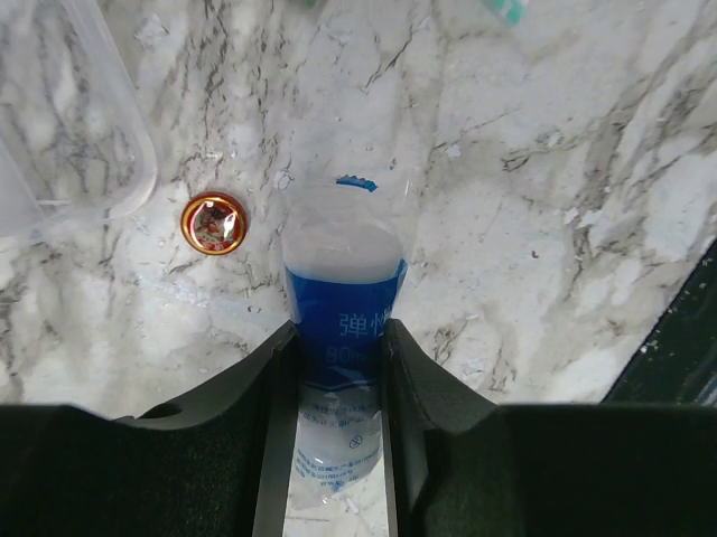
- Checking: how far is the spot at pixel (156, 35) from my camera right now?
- Estimated at 6.1 inches.
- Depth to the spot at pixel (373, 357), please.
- Its depth is about 5.1 inches.
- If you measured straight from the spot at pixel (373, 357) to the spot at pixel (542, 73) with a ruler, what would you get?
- Straight line: 5.4 inches.
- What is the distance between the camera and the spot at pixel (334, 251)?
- The depth is 4.7 inches.
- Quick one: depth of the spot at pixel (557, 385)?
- The camera is 9.7 inches from the spot at pixel (557, 385).
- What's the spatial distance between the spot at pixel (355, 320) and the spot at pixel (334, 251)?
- It comes to 0.8 inches.
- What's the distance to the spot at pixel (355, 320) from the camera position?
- About 4.8 inches.
